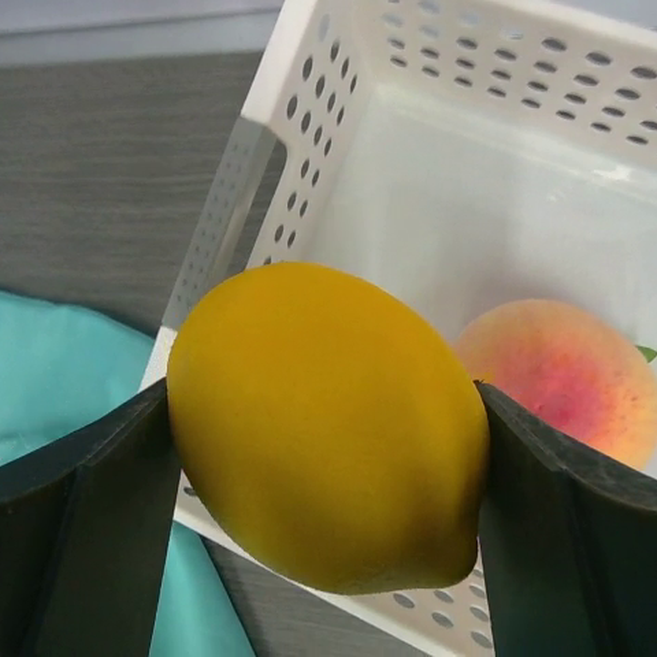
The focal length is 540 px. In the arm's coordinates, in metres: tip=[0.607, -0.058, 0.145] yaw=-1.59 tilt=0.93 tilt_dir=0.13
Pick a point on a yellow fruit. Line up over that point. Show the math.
Yellow fruit: pixel (329, 418)
Where the gripper would land: (323, 391)
Error right in the image ≈ 0.013 m
Error up in the image ≈ 0.000 m
Image right, in the arm's axes = (cos(yaw), sin(yaw)) = (cos(-1.59), sin(-1.59)) = (-0.019, -1.000)
Image up, in the arm's axes = (-sin(yaw), cos(yaw)) = (1.000, -0.019)
Move = error right × image right + error up × image up = 0.013 × (-0.019, -1.000) + 0.000 × (1.000, -0.019) = (0.000, -0.013) m
Target = tip + move = (0.607, -0.058) + (0.000, -0.013) = (0.607, -0.071) m
Length of the move = √(0.000² + (-0.013)²) = 0.013 m
Lined up to begin with (within 0.02 m)? 0.013 < 0.02, so yes
